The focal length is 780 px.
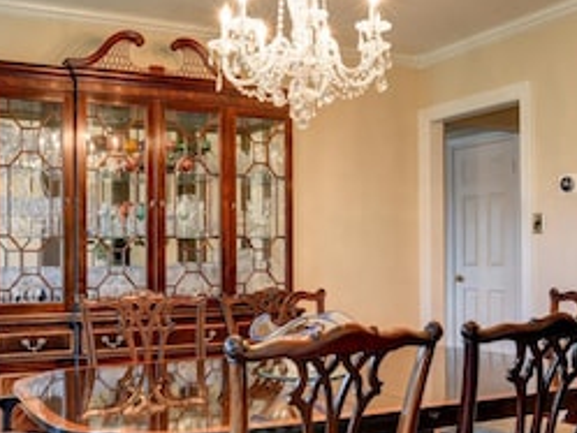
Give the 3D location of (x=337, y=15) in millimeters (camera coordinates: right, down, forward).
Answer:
(268, -1122, 4380)

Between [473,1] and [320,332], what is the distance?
3.07 m

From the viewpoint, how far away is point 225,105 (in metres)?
4.23

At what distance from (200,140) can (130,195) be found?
19.5 inches

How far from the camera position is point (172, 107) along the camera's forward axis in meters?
4.10

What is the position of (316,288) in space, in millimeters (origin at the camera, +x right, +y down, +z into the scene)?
(174, 460, 4927)

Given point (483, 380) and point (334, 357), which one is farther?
point (483, 380)

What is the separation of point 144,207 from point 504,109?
258cm

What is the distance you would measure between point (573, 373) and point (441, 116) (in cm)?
341

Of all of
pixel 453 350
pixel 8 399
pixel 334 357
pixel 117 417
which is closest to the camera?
pixel 334 357

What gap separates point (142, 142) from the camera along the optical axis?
4.04 m

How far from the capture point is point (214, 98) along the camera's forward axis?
4.17 m

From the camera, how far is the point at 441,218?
5.32m

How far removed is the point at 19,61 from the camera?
13.5ft

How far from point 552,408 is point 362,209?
3.23 metres

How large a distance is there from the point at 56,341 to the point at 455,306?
312 cm

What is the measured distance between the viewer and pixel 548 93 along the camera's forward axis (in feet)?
14.3

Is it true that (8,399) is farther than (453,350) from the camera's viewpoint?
No

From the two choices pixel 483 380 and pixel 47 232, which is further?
pixel 47 232

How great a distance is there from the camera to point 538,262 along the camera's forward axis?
441cm

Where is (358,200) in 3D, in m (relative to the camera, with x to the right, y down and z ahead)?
(0.45, -0.10, 5.10)

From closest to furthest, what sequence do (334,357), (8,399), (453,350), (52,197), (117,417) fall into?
(334,357)
(117,417)
(8,399)
(453,350)
(52,197)

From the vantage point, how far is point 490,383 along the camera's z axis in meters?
2.51
